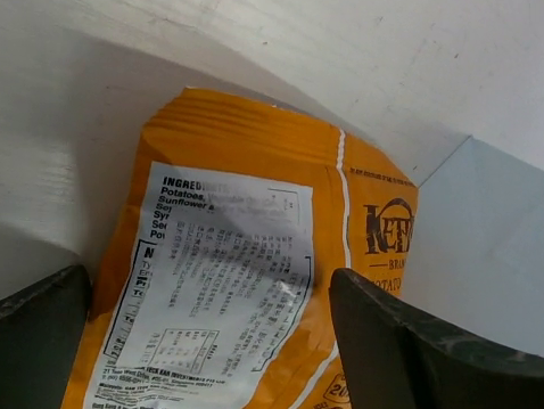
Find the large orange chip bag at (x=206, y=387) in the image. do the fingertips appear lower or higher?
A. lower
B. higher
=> B.
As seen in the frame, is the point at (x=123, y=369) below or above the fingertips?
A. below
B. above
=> A.
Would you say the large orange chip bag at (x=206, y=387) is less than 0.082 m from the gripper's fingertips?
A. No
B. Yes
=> B.
